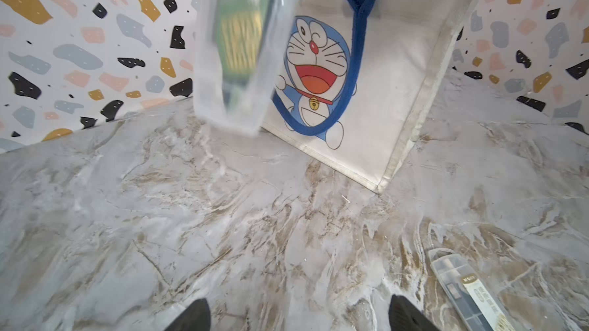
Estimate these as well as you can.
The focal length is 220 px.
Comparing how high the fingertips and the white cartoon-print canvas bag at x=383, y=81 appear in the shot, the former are lower.
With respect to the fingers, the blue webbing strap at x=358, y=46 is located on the right.
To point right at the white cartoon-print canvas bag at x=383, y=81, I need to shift 9.2 cm right and 7.2 cm up.
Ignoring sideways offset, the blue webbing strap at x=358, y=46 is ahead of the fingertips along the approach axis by 19.5 cm.
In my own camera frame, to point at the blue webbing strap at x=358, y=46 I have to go up.
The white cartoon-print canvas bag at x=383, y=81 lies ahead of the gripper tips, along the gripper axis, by 20.8 cm.
